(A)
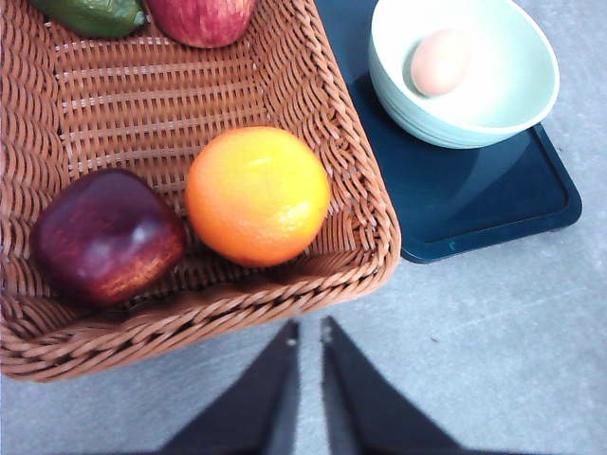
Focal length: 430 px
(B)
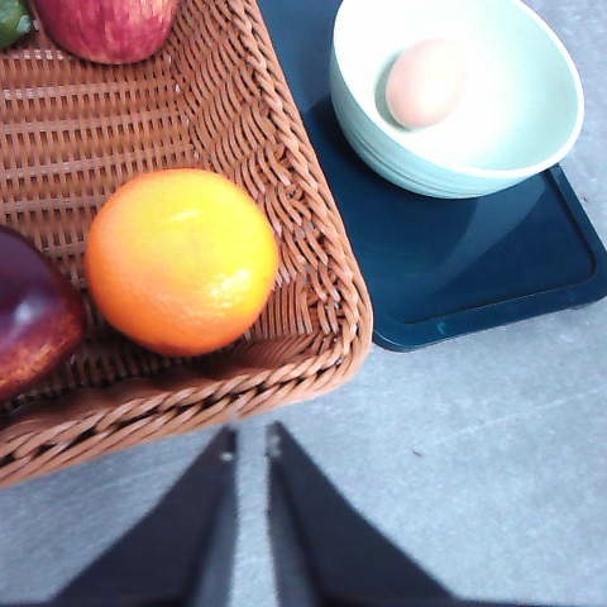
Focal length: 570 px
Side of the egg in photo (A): right.
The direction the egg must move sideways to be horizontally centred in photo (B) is left.
